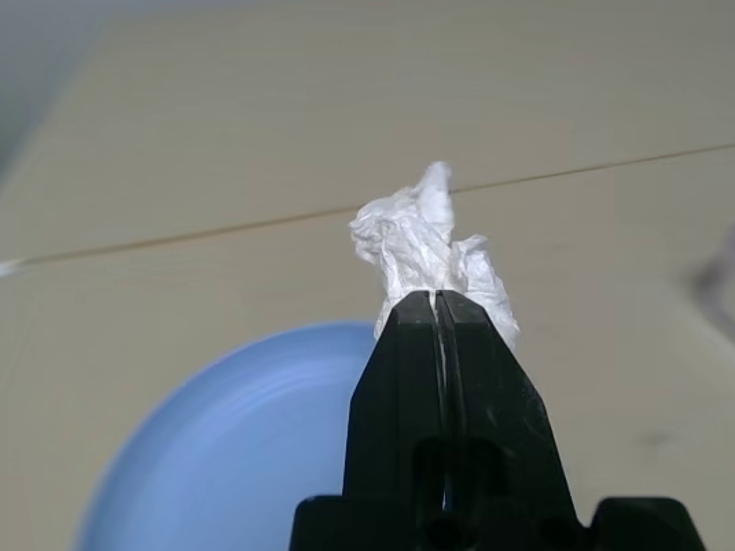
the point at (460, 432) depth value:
83 millimeters
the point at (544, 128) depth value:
464 millimeters
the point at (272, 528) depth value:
231 millimeters
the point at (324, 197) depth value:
427 millimeters
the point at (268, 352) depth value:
281 millimeters
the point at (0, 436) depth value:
294 millimeters
